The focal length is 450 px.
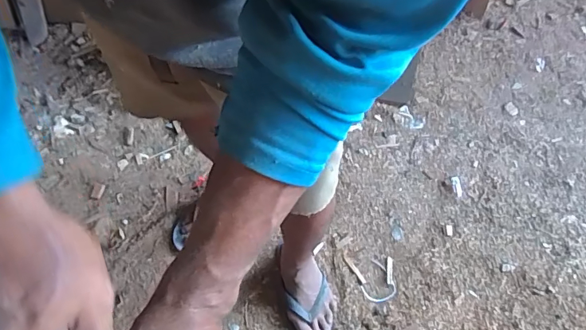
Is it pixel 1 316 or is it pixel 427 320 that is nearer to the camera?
pixel 1 316

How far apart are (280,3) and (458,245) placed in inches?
37.93

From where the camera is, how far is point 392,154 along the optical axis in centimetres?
121.9

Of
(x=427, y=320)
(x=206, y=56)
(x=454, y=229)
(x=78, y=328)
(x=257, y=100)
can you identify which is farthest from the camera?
(x=454, y=229)

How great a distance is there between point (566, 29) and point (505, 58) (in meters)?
0.221

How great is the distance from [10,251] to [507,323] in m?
1.027

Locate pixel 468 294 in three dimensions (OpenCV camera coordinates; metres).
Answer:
(0.417, 0.308, 1.031)

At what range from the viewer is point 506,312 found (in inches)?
39.28

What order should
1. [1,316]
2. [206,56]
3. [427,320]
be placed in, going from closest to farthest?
[1,316]
[206,56]
[427,320]

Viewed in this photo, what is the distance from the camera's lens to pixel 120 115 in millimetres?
1284

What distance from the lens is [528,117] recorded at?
126.4 cm

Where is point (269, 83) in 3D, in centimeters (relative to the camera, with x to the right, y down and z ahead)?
(-1.4, -5.1, 29.4)

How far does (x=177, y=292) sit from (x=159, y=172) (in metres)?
0.942

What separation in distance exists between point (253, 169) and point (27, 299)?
0.469ft

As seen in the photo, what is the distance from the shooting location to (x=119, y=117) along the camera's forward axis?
1.283 metres

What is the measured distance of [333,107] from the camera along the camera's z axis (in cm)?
28.2

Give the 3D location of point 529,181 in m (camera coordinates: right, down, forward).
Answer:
(0.632, 0.044, 1.168)

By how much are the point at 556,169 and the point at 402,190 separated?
430 millimetres

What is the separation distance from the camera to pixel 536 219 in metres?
1.117

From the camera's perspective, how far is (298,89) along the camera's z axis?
10.99 inches

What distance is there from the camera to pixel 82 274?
0.854 ft

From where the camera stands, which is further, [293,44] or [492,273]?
[492,273]

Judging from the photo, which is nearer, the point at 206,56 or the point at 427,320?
the point at 206,56
